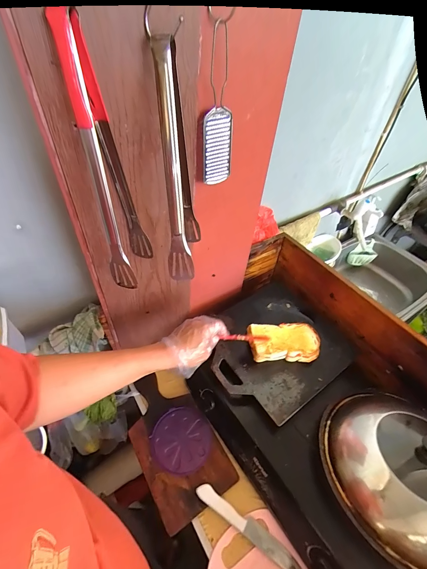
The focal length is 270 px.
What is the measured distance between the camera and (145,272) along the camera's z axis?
574 mm

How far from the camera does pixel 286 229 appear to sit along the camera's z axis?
879 millimetres

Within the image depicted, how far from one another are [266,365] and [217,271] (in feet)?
0.853

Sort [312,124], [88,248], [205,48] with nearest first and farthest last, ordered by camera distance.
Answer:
[205,48] < [88,248] < [312,124]

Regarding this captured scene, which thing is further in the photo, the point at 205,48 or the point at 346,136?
the point at 346,136

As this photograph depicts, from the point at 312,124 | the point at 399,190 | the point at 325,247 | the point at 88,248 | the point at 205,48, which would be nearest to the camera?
the point at 205,48

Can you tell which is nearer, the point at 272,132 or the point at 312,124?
the point at 272,132

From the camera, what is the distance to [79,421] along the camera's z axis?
736 mm

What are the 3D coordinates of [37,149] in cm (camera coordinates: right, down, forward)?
(-23.1, -17.6, 35.8)

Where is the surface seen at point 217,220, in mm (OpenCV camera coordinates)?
(8, -137, 581)

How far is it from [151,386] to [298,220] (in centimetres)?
69.7

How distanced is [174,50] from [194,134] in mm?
122

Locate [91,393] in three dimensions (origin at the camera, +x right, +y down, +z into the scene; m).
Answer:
(-0.190, 0.169, 0.426)

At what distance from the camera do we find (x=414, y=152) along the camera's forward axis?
109.3 cm

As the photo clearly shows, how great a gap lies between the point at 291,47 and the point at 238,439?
30.03 inches

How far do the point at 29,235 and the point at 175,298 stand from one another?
32.9 cm

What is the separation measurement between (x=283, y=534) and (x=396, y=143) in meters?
1.191

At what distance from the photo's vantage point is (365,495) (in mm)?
514

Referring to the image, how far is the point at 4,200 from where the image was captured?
1.463 feet

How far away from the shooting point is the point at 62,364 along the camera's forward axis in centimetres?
40.9

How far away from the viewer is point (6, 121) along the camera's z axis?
30.7 cm

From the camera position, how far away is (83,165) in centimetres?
38.0

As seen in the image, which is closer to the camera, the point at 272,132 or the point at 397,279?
the point at 272,132
